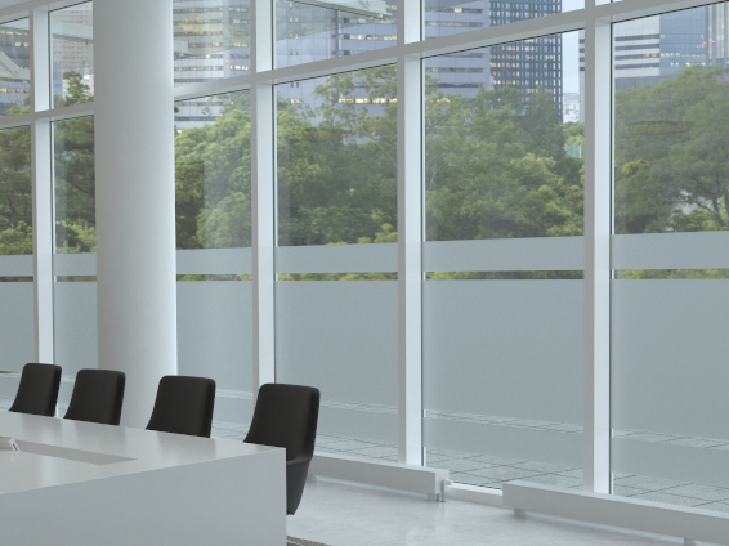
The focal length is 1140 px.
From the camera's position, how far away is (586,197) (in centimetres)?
713

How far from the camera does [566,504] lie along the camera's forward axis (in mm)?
6968

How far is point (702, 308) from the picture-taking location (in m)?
6.74

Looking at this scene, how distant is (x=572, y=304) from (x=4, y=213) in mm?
6945

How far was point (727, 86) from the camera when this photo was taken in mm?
6648

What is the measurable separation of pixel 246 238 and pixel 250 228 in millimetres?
98

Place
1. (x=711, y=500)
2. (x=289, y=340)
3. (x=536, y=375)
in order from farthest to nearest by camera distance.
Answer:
(x=289, y=340) > (x=536, y=375) > (x=711, y=500)

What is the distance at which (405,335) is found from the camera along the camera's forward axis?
323 inches

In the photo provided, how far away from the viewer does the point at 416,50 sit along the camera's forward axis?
26.7 ft

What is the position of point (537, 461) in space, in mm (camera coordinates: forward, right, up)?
(7586, 1158, -1262)

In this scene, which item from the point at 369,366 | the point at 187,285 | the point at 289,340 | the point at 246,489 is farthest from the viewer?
the point at 187,285

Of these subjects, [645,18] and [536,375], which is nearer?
[645,18]

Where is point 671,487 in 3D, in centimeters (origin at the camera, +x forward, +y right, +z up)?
(688, 186, -130)

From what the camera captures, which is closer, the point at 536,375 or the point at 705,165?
the point at 705,165

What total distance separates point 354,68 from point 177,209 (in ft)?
7.90

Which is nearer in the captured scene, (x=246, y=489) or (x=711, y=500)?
(x=246, y=489)

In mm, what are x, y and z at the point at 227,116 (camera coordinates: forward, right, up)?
(9787, -1167, 1328)

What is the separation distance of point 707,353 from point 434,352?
214 cm

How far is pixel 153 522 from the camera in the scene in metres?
4.74

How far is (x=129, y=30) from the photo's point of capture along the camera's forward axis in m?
9.36

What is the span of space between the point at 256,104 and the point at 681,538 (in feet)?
15.7

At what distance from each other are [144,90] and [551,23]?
143 inches

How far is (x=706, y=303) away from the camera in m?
6.72
